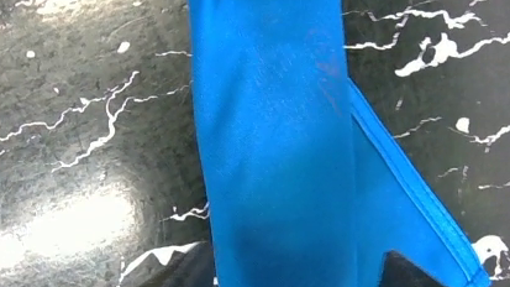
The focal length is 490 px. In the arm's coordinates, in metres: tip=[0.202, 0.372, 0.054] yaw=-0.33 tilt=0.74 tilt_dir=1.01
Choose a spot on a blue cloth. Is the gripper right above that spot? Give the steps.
Blue cloth: at (315, 192)
Where the gripper would land: (283, 248)
Offset right in the picture ≈ 0.011 m
Offset up in the picture ≈ 0.017 m
Picture right, in the arm's axes = (cos(yaw), sin(yaw)) = (cos(-0.33), sin(-0.33)) = (0.946, -0.324)
Picture up, in the arm's axes = (-sin(yaw), cos(yaw)) = (0.324, 0.946)
Move = offset right × picture right + offset up × picture up = 0.011 × (0.946, -0.324) + 0.017 × (0.324, 0.946) = (0.016, 0.013) m
New position = tip + move = (0.202, 0.372) + (0.016, 0.013) = (0.218, 0.385) m
Distance to move = √(0.016² + 0.013²) = 0.021 m
Lined up (within 0.02 m)? 0.021 ≥ 0.02, so no
